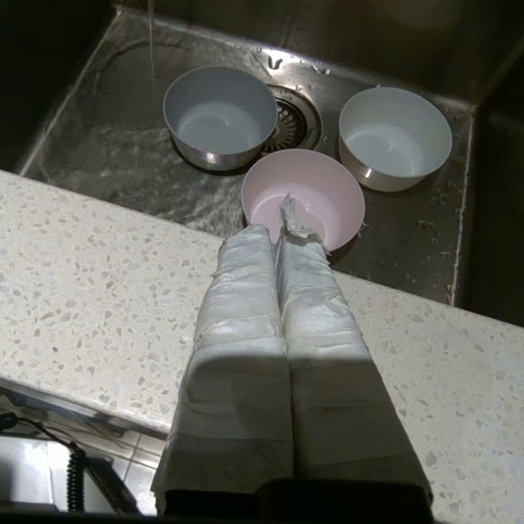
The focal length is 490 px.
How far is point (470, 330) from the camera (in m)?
0.226
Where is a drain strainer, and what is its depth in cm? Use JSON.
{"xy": [297, 131], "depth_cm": 57.7}
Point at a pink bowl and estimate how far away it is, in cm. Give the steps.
Pixel: (297, 172)
Opposite edges: (241, 189), (364, 207)
Apparent size = sqrt((364 - 241)**2 + (207 - 189)**2) = 124 px
Real size ~ 12.7 cm
Depth = focal length * real size / apparent size = 490 * 12.7 / 124 = 50.2 cm
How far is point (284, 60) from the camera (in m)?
0.621
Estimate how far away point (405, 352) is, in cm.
22.0
